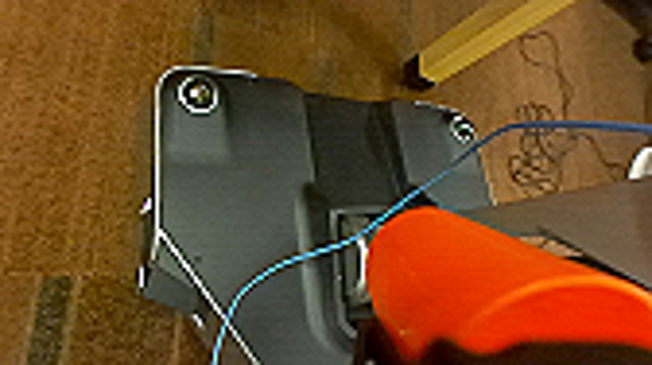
Prompt: Compared to the point @ (487, 285), how much farther from the lens is the spot at pixel (615, 33)?
Response: 76.7 in

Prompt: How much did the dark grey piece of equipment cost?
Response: I can't tell its price from a photo.

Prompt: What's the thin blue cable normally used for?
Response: A cable like that normally carries power or data between devices.

Prompt: I'm trying to figure out if the spot at pixel (149, 33) or the spot at pixel (9, 126) is closer to the camera. Which?
Response: the spot at pixel (9, 126)

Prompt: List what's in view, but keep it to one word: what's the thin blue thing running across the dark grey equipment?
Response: Cable

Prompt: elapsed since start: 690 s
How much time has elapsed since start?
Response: 690 seconds

Prompt: I want to know how far the point @ (487, 285) is from the spot at pixel (149, 33).
Response: 33.9 in

